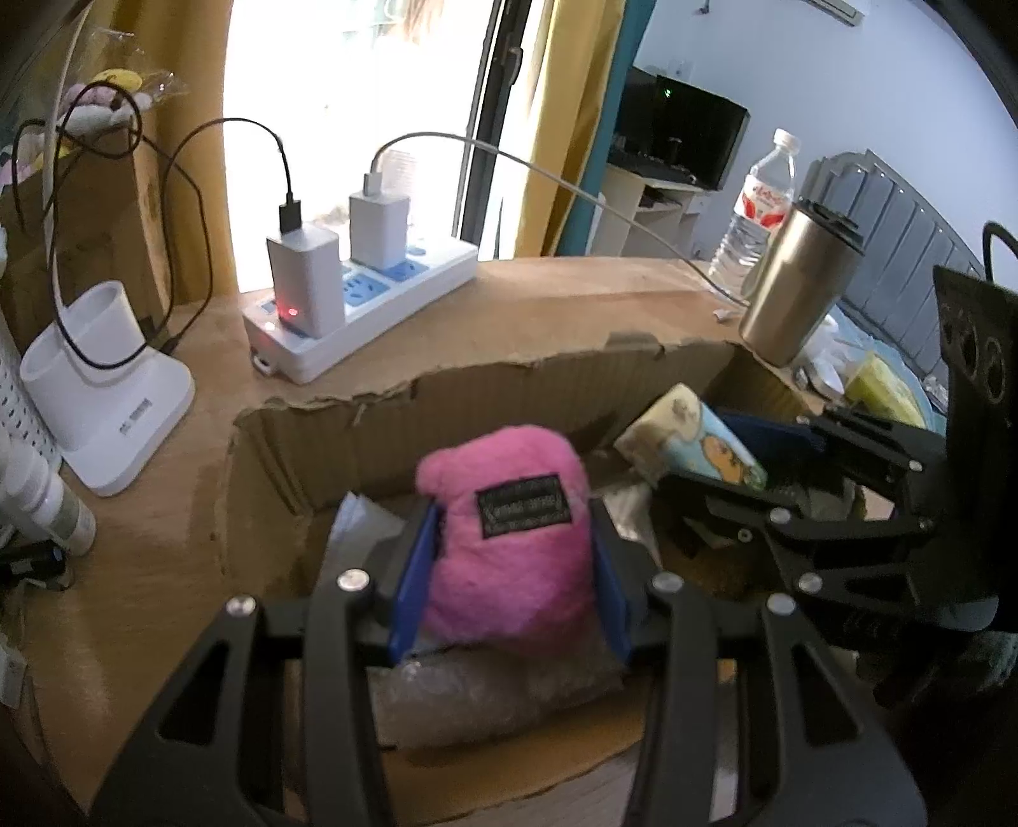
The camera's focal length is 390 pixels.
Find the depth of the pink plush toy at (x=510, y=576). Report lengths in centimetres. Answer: 9.0 cm.
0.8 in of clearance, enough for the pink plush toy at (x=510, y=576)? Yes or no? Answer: No.
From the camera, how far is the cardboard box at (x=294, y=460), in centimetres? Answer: 12.6 cm.
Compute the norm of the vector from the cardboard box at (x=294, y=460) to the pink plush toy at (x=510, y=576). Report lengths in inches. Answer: 3.5 in.
